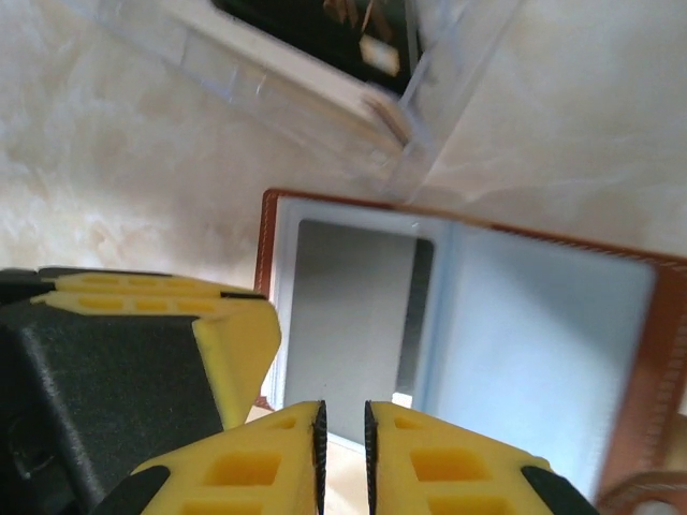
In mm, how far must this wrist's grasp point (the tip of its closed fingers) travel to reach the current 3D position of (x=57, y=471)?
68

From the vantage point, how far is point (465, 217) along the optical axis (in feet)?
0.504

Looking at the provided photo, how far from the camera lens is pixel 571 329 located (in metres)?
0.132

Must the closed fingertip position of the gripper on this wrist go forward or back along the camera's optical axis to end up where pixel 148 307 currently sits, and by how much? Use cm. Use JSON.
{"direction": "forward", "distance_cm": 1.9}

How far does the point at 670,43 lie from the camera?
4.78 inches

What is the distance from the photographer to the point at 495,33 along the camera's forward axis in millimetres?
140

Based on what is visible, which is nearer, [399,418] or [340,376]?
[399,418]

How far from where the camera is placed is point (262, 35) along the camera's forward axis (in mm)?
116

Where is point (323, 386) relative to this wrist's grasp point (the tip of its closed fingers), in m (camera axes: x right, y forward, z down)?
(-0.009, 0.082, 0.016)

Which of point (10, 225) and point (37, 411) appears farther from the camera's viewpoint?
point (10, 225)

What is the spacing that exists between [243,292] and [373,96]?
0.244ft

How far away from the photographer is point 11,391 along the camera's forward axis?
8.8cm

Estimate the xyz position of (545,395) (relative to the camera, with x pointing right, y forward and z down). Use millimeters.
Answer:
(66, 138, 44)

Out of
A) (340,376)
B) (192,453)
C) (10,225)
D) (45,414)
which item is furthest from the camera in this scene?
(10,225)

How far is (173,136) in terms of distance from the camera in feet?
0.689

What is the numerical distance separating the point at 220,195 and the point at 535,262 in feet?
0.463

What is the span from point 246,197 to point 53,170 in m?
0.149

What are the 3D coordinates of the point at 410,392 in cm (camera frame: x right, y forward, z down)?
(2.5, 15.8, 4.9)

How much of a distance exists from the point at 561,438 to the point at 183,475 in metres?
0.125

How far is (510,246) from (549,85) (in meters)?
0.054

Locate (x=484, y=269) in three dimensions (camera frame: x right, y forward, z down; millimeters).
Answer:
(47, 141, 3)

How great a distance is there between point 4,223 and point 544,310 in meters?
0.339

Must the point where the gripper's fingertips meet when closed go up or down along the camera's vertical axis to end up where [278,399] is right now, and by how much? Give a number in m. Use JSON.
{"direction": "down", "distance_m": 0.025}

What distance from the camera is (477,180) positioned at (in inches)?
5.90

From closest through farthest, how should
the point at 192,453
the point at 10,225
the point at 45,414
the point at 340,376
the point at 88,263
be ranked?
the point at 192,453, the point at 45,414, the point at 340,376, the point at 88,263, the point at 10,225

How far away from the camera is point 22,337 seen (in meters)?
0.082

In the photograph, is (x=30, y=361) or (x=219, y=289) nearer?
(x=30, y=361)
